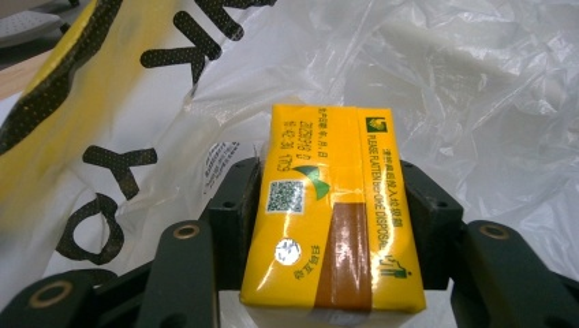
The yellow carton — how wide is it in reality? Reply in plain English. The width of the yellow carton is 41 millimetres.
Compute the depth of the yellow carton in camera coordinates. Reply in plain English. The z-distance from the camera to the yellow carton is 73 millimetres.
